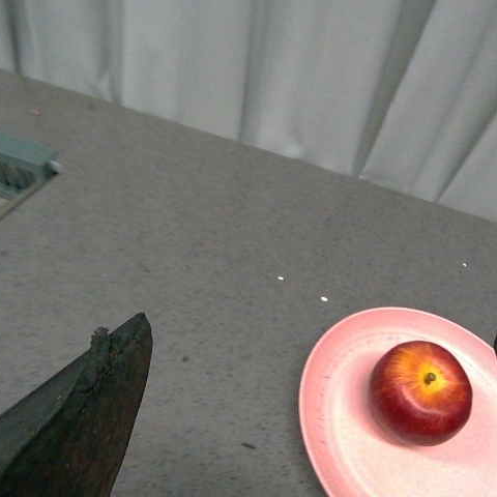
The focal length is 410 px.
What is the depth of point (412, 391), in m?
0.31
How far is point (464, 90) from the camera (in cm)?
53.3
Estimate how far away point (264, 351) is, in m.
0.40
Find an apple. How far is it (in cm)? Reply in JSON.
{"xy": [419, 391], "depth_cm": 31.1}
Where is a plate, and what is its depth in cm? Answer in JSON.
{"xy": [340, 436], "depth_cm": 34.4}
